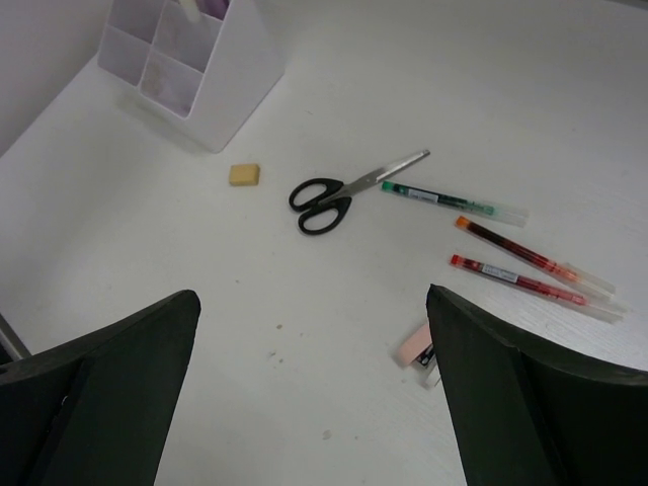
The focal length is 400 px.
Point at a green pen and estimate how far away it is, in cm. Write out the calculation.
Position in the image: (502, 213)
Opposite edges: (382, 185), (525, 219)
Size in pixels = sqrt((525 - 382)^2 + (219 - 185)^2) = 147 px
Real size: about 14.0 cm
Depth = focal length * real size / size in pixels = 400 * 14.0 / 147 = 38.1 cm
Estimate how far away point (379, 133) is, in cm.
44.2
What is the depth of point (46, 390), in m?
0.069
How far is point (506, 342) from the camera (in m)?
0.089
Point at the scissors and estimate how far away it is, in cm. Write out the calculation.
Position in the image: (336, 199)
Opposite edges: (300, 214), (428, 150)
Size in pixels = sqrt((428 - 300)^2 + (214 - 150)^2) = 143 px
Real size: about 15.0 cm
Depth = focal length * real size / size in pixels = 400 * 15.0 / 143 = 42.0 cm
